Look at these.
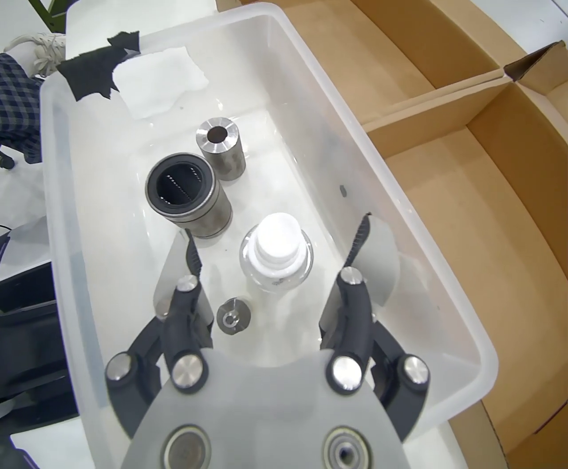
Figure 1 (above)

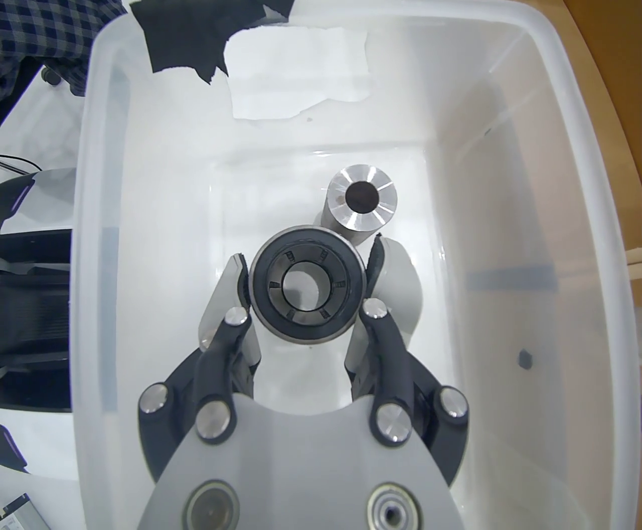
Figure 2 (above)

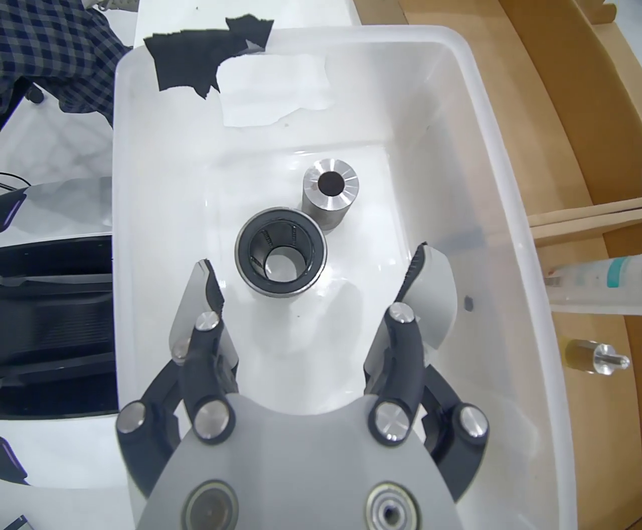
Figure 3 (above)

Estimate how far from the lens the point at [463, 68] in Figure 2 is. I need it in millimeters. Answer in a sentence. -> From where the picture was taken, the point at [463, 68] in Figure 2 is about 119 millimetres away.
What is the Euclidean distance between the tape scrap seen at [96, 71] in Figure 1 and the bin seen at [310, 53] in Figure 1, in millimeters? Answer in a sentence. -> A string stretched from the tape scrap seen at [96, 71] in Figure 1 to the bin seen at [310, 53] in Figure 1 would measure 165 millimetres.
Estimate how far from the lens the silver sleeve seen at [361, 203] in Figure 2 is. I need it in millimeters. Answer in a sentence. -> The estimated depth of the silver sleeve seen at [361, 203] in Figure 2 from the camera is 128 millimetres.
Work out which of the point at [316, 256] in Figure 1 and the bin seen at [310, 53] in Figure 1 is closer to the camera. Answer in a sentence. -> Of the bin seen at [310, 53] in Figure 1 and the point at [316, 256] in Figure 1, the one nearer the lens is the bin seen at [310, 53] in Figure 1.
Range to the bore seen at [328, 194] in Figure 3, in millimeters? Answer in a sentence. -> The scene depth at the bore seen at [328, 194] in Figure 3 is 161 millimetres.
